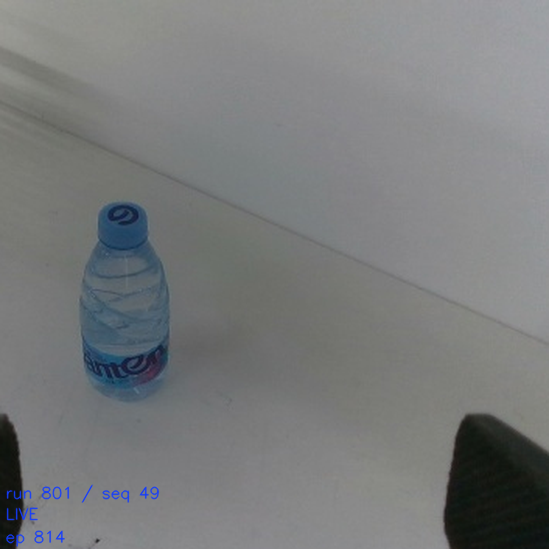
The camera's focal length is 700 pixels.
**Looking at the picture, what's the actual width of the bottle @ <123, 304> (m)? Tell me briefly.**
Around 0.06 m across.

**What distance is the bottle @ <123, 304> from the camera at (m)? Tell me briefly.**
About 0.47 m.

